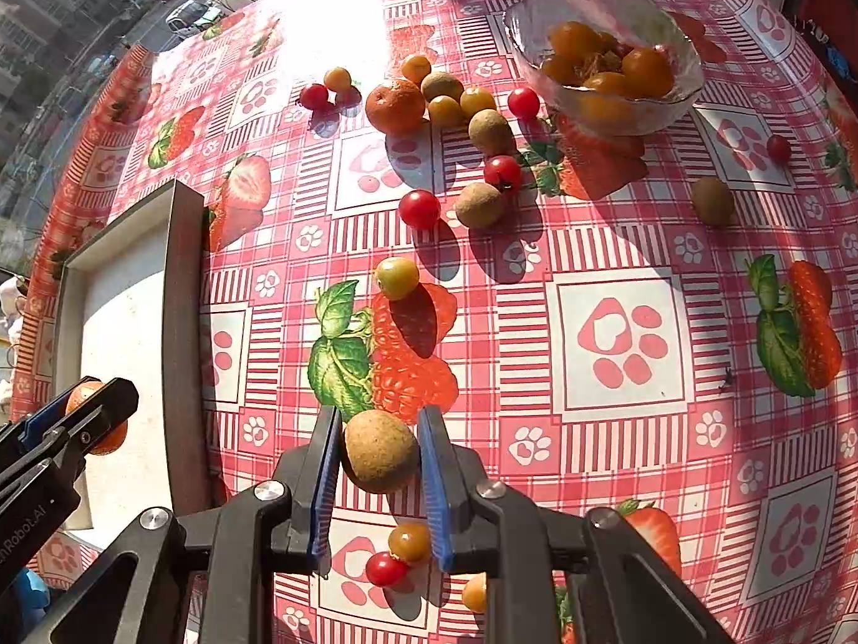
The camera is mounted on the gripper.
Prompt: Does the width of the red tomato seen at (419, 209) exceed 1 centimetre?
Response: Yes

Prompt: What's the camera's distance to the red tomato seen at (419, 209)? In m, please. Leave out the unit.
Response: 0.196

